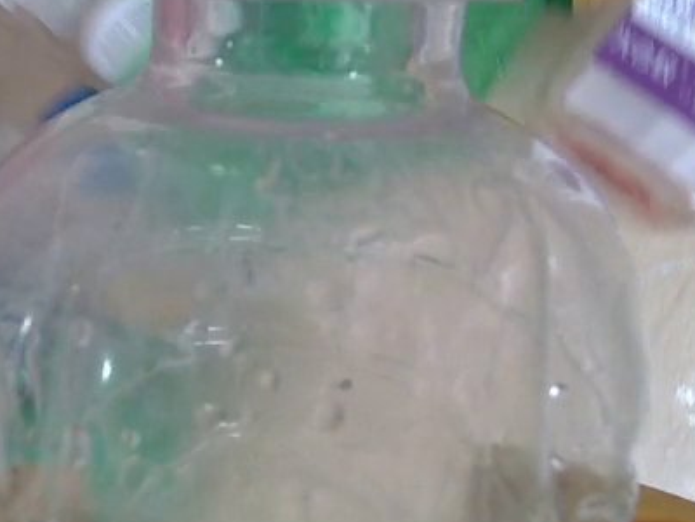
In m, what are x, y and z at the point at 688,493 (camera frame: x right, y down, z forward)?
(0.108, 0.074, 0.230)

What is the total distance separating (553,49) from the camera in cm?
24.0

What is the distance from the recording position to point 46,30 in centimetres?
27.1

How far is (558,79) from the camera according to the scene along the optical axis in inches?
9.18

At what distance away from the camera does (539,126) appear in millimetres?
241

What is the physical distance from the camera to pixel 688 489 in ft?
0.756

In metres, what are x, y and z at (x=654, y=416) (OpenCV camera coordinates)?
(0.099, 0.050, 0.233)

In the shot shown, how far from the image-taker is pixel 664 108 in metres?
0.198

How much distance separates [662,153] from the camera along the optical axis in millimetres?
207

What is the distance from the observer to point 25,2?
0.759 feet

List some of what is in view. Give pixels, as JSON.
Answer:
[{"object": "clear bottle", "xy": [284, 401]}]
